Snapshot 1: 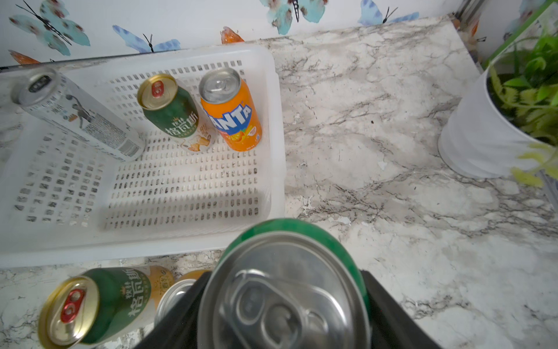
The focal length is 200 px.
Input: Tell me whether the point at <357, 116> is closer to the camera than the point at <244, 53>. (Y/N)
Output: N
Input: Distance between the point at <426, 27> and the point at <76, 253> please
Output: 66.2 centimetres
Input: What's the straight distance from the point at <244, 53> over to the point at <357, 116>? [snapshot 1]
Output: 21.0 centimetres
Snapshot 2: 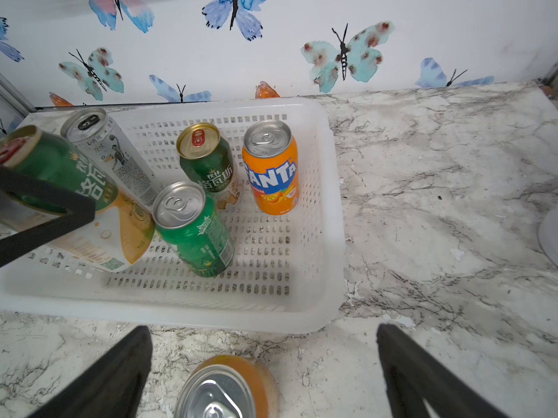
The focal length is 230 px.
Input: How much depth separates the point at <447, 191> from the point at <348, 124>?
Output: 8.2 centimetres
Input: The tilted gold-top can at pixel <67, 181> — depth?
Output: 13.5 centimetres
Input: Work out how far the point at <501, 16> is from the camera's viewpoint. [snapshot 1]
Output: 37.2 centimetres
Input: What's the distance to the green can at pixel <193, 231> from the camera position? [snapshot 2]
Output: 21.4 centimetres
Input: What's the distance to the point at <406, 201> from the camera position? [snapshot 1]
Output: 28.8 centimetres
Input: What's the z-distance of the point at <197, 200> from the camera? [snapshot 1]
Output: 31.0 centimetres
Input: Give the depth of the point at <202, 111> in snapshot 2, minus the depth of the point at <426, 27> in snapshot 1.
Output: -8.9 centimetres
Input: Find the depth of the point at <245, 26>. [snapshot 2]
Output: 40.6 centimetres
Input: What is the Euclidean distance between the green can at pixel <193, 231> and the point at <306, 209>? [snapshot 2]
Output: 14.3 centimetres
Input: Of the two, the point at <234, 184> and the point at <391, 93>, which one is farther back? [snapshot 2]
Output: the point at <391, 93>
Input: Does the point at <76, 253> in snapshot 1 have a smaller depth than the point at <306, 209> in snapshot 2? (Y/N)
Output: Y
